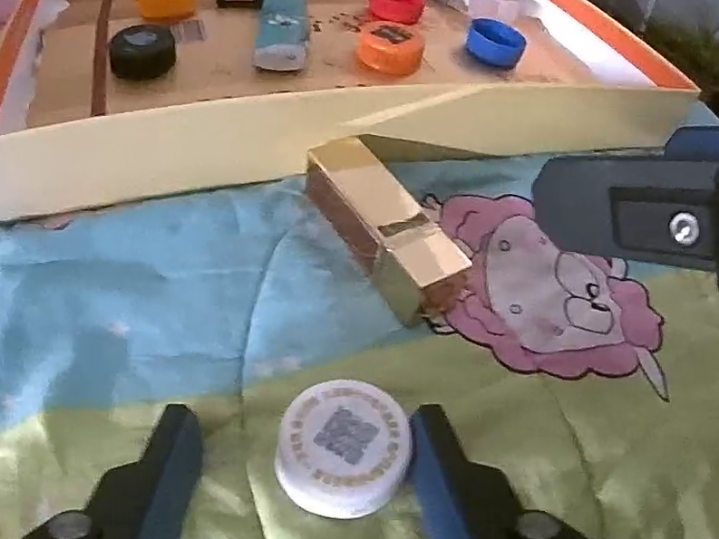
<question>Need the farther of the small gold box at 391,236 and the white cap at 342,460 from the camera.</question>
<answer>The small gold box is the farther one.</answer>
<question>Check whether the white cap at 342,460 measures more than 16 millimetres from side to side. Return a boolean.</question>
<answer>True</answer>
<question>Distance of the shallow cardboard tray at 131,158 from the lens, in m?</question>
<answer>Depth: 0.158 metres.</answer>
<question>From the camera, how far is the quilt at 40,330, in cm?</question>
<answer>Its depth is about 13.7 centimetres.</answer>
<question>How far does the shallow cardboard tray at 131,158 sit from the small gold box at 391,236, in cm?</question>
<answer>It comes to 7.9 centimetres.</answer>
